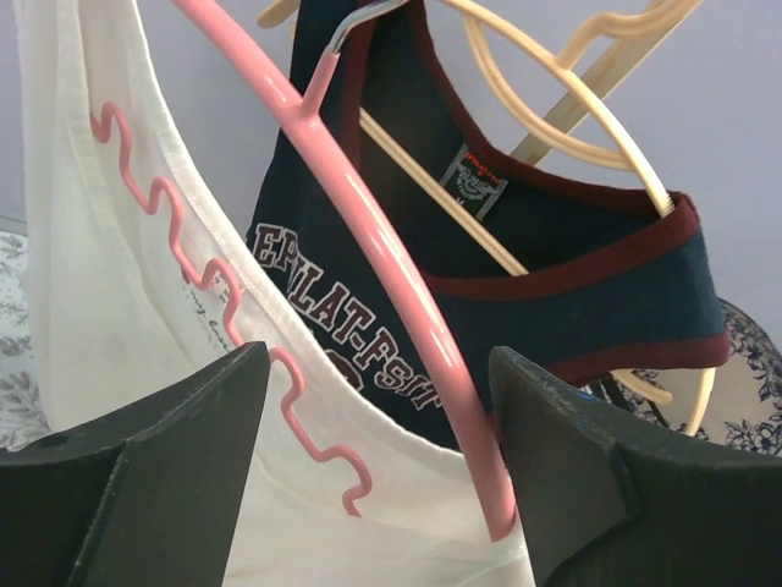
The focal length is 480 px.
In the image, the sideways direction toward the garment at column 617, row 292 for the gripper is right.
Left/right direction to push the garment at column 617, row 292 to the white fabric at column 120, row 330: left.
